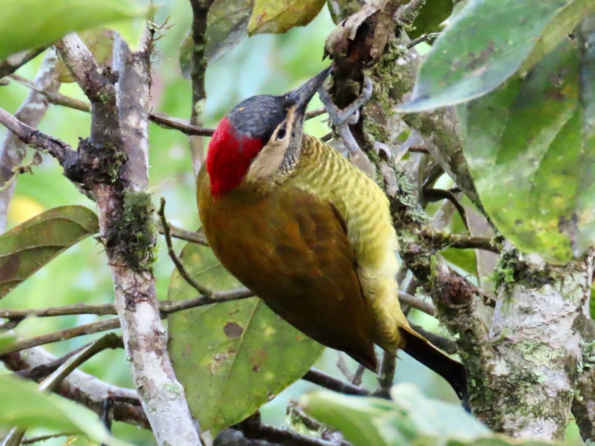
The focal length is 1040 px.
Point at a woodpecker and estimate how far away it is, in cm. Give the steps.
Location: (309, 231)
Edges: (225, 117), (463, 402)
Size in pixels = sqrt((463 - 225)^2 + (402 - 117)^2) = 371 px
Physical size: about 18.0 cm
Distance from the camera = focal length * physical size / size in pixels = 1040 * 18.0 / 371 = 50.5 cm
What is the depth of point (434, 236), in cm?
43.2
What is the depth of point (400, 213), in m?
0.434
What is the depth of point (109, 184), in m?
0.422
